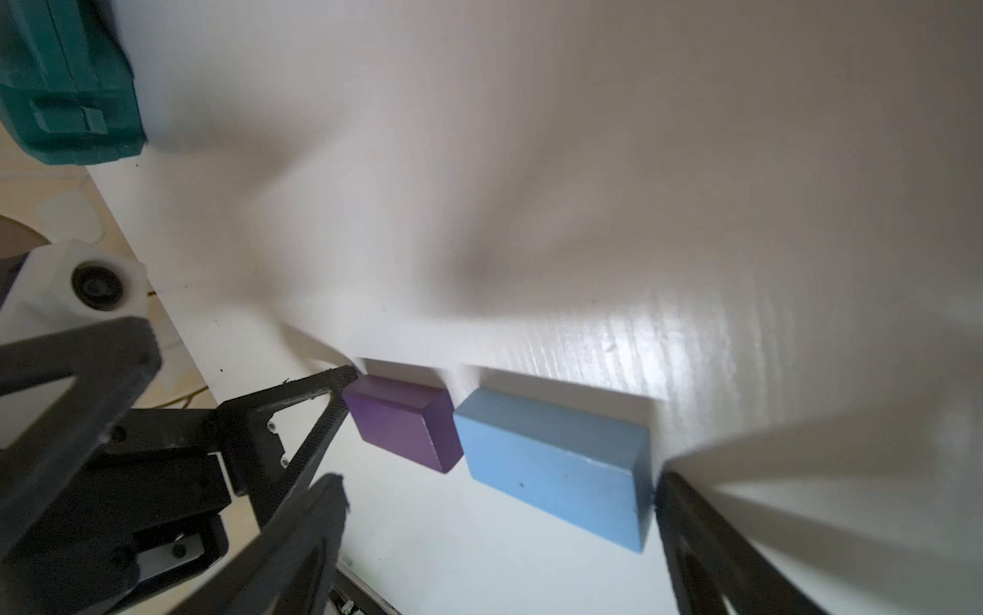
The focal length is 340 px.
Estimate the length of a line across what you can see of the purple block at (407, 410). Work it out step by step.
Actual size ≈ 3.2 cm
Endpoints: (391, 452), (418, 384)
Apparent size = √((418 - 391)² + (452 - 384)²) = 73 px
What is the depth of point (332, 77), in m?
0.106
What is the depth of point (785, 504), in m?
0.081
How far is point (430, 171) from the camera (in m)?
0.099
